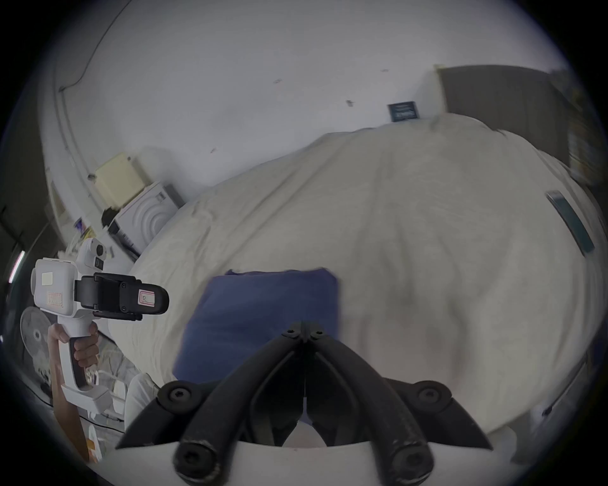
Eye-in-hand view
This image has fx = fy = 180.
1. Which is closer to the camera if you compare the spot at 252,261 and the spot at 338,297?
The spot at 338,297.
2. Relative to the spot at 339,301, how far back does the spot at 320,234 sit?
10.7 cm.
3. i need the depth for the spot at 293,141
102.2 cm.
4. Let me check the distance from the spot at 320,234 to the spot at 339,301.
14.0 cm.
